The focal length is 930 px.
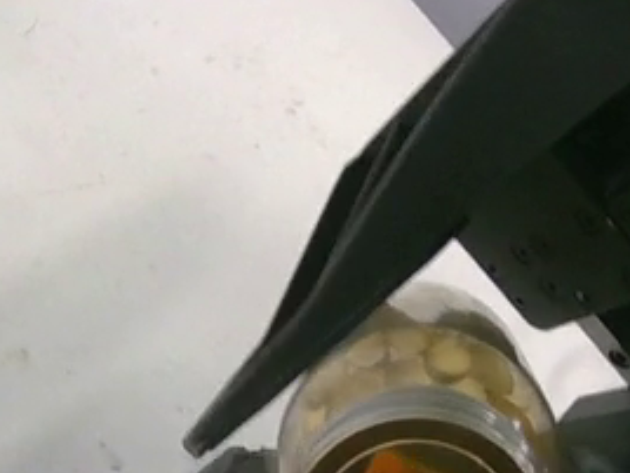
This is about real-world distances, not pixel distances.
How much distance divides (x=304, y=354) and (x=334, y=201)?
0.06 metres

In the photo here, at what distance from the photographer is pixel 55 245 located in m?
0.36

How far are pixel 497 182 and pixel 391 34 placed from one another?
456mm

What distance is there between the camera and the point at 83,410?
12.97 inches

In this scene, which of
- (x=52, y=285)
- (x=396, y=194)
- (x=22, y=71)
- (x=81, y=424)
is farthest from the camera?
(x=22, y=71)

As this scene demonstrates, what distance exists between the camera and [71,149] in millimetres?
393

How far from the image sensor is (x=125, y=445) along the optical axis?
331 mm

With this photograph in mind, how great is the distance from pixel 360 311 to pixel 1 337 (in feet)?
0.67

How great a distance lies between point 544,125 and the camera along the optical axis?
5.58 inches

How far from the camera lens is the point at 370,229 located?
0.523ft

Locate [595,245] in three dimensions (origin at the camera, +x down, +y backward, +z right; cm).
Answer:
(0.2, -17.9, 5.6)

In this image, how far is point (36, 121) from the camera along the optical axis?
0.39 metres

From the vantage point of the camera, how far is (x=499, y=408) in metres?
0.13

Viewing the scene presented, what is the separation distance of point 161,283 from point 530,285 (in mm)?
209

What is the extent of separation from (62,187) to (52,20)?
8.9 cm

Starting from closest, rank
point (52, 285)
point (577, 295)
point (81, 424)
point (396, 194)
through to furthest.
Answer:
point (396, 194) < point (577, 295) < point (81, 424) < point (52, 285)

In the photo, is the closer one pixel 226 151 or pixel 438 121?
pixel 438 121

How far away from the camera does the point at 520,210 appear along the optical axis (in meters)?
0.19

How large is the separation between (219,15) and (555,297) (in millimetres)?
340

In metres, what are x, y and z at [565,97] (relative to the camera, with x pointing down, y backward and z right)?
(-0.021, -0.138, 0.037)

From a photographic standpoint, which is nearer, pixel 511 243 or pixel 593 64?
pixel 593 64

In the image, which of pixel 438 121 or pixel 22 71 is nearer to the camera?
pixel 438 121

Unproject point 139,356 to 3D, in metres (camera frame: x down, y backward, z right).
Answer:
(0.046, -0.355, -0.066)
